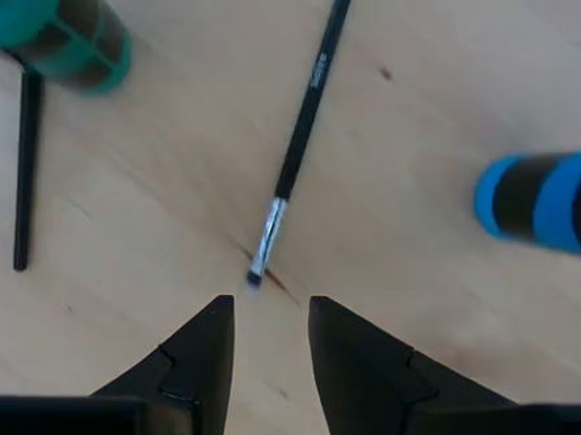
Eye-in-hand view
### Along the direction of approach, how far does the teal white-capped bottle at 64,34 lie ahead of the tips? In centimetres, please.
2.5 cm.

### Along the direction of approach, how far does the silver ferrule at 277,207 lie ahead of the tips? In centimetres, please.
6.4 cm.

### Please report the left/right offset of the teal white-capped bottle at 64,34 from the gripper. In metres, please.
0.053 m left.

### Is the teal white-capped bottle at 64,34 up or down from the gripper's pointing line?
Up.

